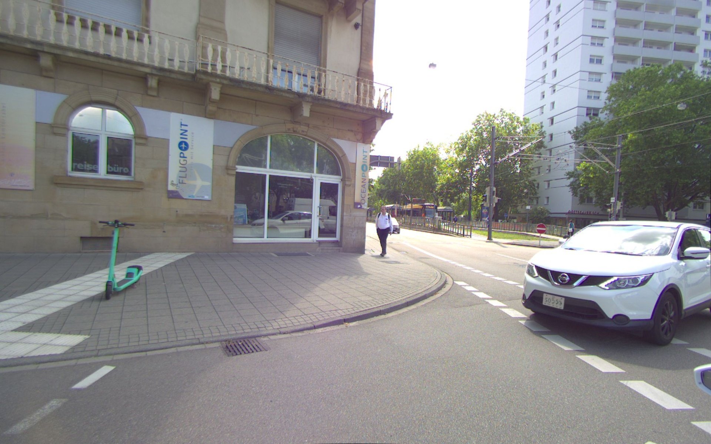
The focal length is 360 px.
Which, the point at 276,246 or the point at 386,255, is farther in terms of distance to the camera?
the point at 386,255

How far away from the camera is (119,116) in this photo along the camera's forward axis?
940 centimetres

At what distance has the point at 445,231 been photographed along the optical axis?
32.2m

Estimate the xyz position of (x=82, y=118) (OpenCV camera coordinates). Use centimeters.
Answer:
(-683, -252, 902)

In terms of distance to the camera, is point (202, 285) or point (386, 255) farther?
point (386, 255)

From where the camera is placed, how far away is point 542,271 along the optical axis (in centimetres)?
578

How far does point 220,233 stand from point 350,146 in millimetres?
5084

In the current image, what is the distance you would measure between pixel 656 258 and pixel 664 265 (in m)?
0.15

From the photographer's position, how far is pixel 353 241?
1291cm

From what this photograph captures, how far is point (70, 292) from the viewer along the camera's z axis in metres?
5.57

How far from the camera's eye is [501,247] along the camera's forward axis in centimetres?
1859

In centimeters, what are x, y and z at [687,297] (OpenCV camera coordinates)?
(458, 97, 507)

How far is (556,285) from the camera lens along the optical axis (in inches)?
214

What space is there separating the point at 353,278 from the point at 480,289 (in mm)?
2693

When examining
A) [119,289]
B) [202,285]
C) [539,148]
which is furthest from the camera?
[539,148]

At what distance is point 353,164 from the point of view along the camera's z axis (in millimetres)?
12688

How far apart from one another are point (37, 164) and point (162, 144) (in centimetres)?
264

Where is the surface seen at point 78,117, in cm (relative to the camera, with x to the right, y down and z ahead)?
(-689, -253, 898)

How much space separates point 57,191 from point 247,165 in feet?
15.1

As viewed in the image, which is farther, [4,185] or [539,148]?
[539,148]

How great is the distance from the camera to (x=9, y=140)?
26.8 feet

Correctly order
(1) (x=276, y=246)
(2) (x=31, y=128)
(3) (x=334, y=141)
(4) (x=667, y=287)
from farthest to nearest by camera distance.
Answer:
(3) (x=334, y=141) → (1) (x=276, y=246) → (2) (x=31, y=128) → (4) (x=667, y=287)

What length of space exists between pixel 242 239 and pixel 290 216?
16.0ft
